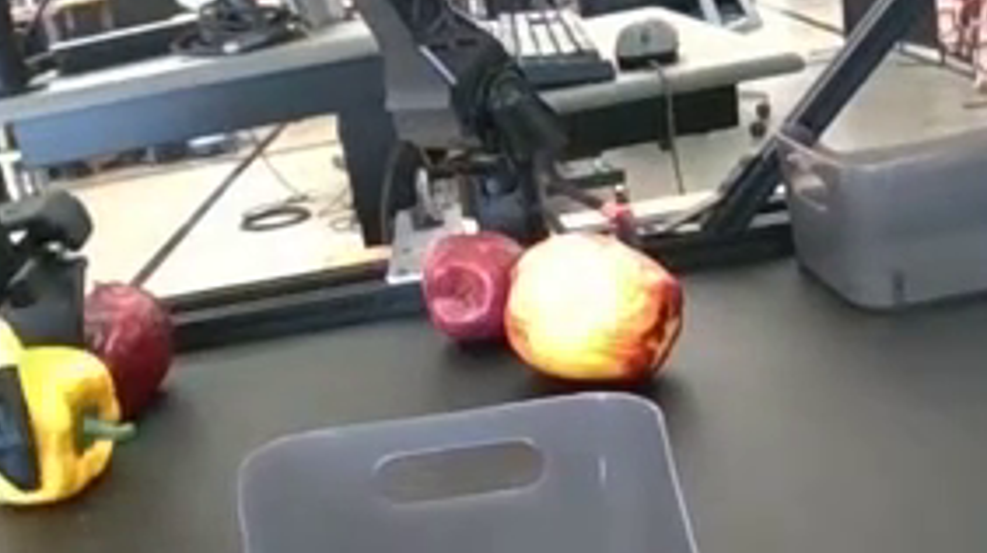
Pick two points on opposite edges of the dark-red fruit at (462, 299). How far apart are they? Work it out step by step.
Physical size ≈ 6.1 cm
Edge pixels: (455, 336), (477, 233)
Apparent size = √((477 - 455)² + (336 - 233)²) = 105 px
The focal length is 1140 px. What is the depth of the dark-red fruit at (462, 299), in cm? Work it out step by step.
Depth = focal length × physical size / apparent size = 1140 × 6.1 / 105 = 66.2 cm
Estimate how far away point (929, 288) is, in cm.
61.0
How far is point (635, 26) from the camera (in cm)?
125.0
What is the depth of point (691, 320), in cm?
65.9
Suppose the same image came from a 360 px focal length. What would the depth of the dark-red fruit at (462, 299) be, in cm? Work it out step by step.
Depth = focal length × physical size / apparent size = 360 × 6.1 / 105 = 20.9 cm
